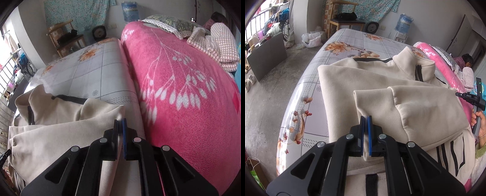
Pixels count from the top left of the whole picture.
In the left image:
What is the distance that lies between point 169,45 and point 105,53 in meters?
0.201

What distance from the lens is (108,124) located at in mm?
113

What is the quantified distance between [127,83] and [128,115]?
0.069 m

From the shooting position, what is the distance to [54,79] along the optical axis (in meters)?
0.283

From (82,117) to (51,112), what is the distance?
0.345ft

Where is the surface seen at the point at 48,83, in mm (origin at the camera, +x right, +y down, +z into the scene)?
(-278, -61, 279)

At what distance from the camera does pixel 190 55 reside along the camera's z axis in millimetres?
169

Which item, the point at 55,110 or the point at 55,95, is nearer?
the point at 55,110

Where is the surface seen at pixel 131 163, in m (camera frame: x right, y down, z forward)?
(0.015, 0.082, 0.099)

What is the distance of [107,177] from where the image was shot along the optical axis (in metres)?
0.078

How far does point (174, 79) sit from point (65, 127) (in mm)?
197

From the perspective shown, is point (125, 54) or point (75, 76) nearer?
point (75, 76)

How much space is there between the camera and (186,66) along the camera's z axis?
0.145m

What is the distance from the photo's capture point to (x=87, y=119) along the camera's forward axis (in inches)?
5.11

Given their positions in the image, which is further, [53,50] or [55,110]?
[53,50]

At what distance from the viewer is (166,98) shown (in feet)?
0.417

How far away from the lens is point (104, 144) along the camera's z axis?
67mm
